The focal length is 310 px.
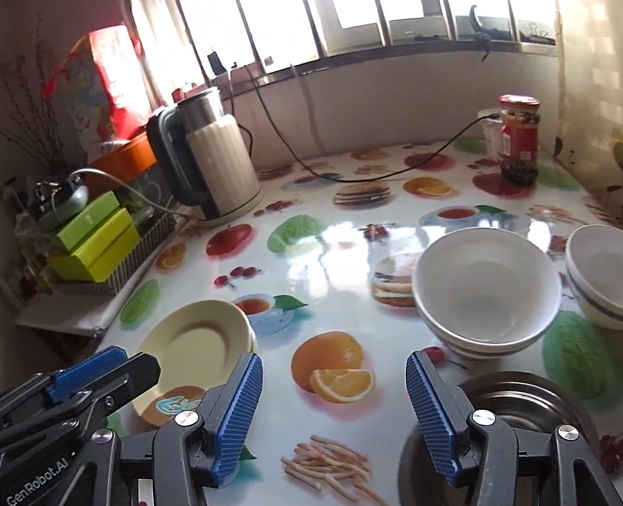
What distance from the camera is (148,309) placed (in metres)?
0.405

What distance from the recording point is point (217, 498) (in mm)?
174

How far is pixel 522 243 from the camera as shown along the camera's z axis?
0.197 metres

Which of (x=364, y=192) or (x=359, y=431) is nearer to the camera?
(x=359, y=431)

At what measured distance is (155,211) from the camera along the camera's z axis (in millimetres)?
623

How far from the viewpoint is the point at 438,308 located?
21.2 centimetres

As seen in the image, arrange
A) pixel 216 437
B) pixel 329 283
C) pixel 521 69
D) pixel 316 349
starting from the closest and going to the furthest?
pixel 216 437, pixel 316 349, pixel 329 283, pixel 521 69

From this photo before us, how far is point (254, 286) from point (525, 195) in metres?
0.402

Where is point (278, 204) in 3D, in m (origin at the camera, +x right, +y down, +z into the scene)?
(-0.060, -0.085, 0.535)

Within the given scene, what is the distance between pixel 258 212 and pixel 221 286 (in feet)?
0.606

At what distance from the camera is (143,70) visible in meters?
0.599

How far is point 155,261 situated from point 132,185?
219mm

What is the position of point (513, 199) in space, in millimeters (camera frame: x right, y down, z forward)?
(284, -82, 360)

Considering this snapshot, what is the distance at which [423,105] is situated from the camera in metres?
0.558

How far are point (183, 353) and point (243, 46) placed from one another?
2.119 feet

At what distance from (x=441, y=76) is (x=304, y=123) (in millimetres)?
316

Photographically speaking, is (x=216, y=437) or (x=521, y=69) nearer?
(x=216, y=437)

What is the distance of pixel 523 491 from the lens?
112mm

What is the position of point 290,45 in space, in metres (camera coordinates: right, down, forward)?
(-0.053, -0.459, 0.560)

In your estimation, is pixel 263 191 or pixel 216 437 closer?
pixel 216 437

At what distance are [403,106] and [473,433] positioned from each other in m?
0.641

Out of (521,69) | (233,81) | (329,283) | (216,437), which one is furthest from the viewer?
(233,81)

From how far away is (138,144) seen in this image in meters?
0.559
